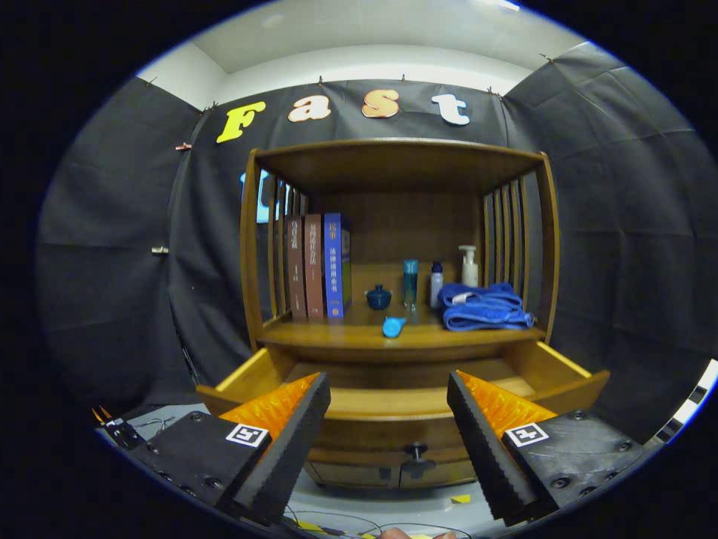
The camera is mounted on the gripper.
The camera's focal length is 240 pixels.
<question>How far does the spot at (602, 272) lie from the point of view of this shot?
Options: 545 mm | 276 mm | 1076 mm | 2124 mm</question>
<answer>545 mm</answer>
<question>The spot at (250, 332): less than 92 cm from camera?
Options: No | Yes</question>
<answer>Yes</answer>
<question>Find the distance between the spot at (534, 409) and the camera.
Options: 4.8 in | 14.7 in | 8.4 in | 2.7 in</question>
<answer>2.7 in</answer>
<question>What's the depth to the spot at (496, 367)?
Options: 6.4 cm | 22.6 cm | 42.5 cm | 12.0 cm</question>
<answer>42.5 cm</answer>
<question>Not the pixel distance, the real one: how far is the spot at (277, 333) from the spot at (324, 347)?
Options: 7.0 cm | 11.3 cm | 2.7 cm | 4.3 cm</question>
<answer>11.3 cm</answer>
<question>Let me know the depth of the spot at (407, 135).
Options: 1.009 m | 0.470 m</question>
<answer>1.009 m</answer>
